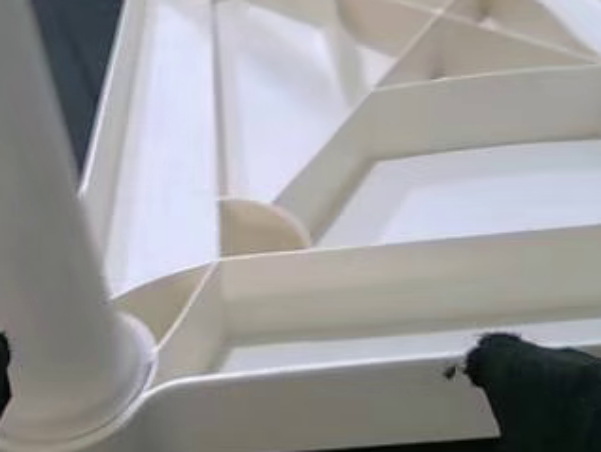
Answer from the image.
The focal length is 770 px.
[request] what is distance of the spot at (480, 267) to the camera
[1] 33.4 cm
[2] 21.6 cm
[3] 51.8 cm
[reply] [2] 21.6 cm
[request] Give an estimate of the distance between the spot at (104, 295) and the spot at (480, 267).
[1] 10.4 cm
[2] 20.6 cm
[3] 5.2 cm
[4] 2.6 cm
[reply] [1] 10.4 cm
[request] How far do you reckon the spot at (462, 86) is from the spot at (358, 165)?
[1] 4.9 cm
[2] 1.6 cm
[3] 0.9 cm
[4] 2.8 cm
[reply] [1] 4.9 cm
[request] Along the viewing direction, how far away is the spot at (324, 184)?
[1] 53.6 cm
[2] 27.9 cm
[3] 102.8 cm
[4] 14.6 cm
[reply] [2] 27.9 cm
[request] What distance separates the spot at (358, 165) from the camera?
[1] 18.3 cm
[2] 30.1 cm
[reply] [2] 30.1 cm
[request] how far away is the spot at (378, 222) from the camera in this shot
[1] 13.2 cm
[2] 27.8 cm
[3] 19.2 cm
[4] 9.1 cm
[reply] [2] 27.8 cm
